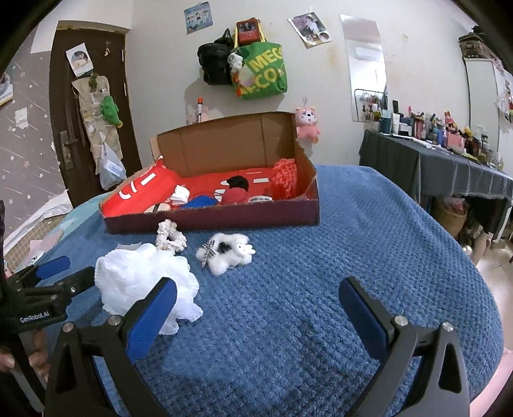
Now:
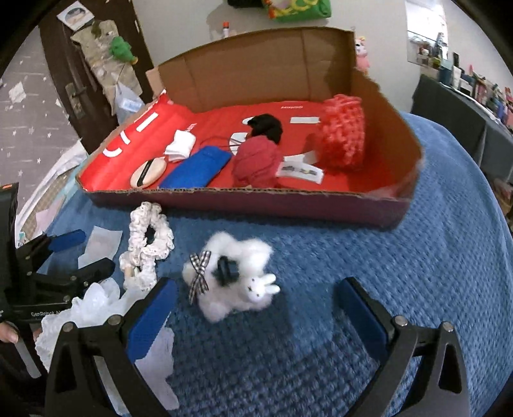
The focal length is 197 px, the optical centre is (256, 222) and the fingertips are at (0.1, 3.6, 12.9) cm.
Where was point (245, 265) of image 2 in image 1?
[235, 243]
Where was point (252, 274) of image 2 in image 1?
[240, 245]
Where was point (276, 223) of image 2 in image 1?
[249, 229]
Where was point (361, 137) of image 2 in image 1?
[294, 180]
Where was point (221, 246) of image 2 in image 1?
[219, 238]
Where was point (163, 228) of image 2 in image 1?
[179, 235]
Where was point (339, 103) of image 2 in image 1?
[281, 163]
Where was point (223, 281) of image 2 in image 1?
[223, 251]
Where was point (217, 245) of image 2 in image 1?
[217, 237]
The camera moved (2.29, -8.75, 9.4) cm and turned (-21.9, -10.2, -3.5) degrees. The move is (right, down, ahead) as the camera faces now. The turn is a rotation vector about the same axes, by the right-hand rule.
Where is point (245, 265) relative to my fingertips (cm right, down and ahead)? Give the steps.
In image 1: (235, 243)
Lens distortion: small
Corrected for the turn = (235, 243) rotated by (21.9, 10.2, 3.5) degrees = (272, 166)
Shift in y = 166 − 265 = -99 px
Pixels from centre = 166 − 222 = -56 px
Depth = (focal length × move down − pixels from centre × move ahead) / shift = (197 × (-8.75) − (-56) × 9.4) / (-99) = (-1723.75 − (-526.4)) / (-99) = -1197.35 / (-99) = 12.1 cm
Right of the camera = (x − centre x) × depth / focal length = (245 − 256) × 12.1 / 197 = -0.7 cm
Down from the camera = (y − centre y) × depth / focal length = (265 − 222) × 12.1 / 197 = 2.6 cm
From the fingertips = (right, down, depth) − fingertips = (-0.7, 2.6, 12.1) − (0.1, 3.6, 12.9) = (-0.8, -1.0, -0.8) cm
Between the fingers? maybe
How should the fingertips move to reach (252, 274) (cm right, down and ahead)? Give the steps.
In image 1: (240, 245)
Lens distortion: small
Corrected for the turn = (240, 245) rotated by (21.9, 10.2, 3.5) degrees = (277, 168)
Shift in y = 168 − 274 = -106 px
Pixels from centre = 168 − 222 = -54 px
Depth = (focal length × move down − pixels from centre × move ahead) / shift = (197 × (-8.75) − (-54) × 9.4) / (-106) = (-1723.75 − (-507.6)) / (-106) = -1216.15 / (-106) = 11.5 cm
Right of the camera = (x − centre x) × depth / focal length = (252 − 256) × 11.5 / 197 = -0.2 cm
Down from the camera = (y − centre y) × depth / focal length = (274 − 222) × 11.5 / 197 = 3.0 cm
From the fingertips = (right, down, depth) − fingertips = (-0.2, 3.0, 11.5) − (0.1, 3.6, 12.9) = (-0.3, -0.6, -1.4) cm
Between the fingers? yes
